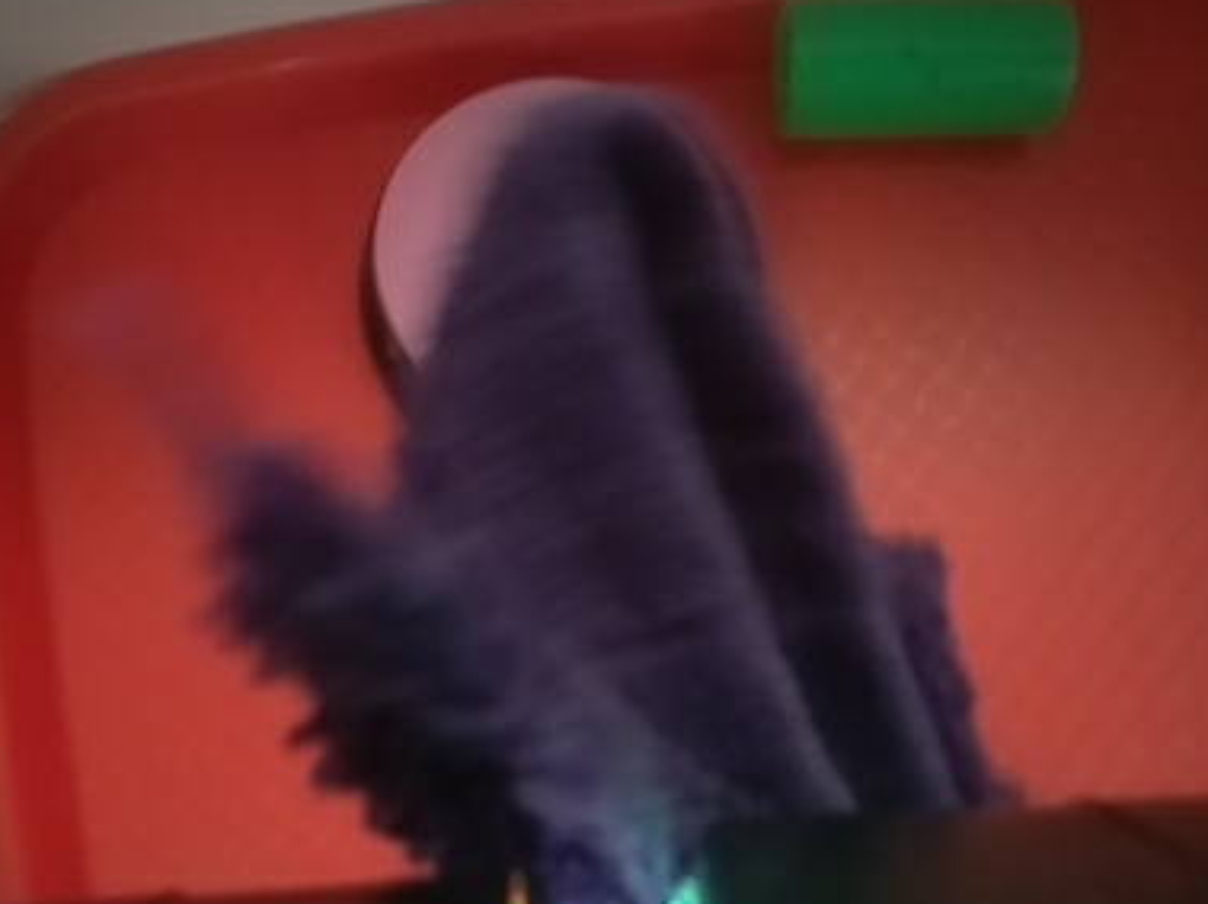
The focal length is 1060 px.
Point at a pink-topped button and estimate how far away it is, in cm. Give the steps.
Position in the image: (442, 218)
Edges: (377, 310), (529, 81)
Apparent span = sqrt((529 - 377)^2 + (310 - 81)^2) = 275 px
True span ≈ 5.7 cm
Depth = focal length * true span / apparent span = 1060 * 5.7 / 275 = 22.0 cm
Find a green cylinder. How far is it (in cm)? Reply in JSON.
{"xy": [931, 65], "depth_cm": 22.6}
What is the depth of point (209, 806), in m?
0.24
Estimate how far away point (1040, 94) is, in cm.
22.9
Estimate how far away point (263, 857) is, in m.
0.23
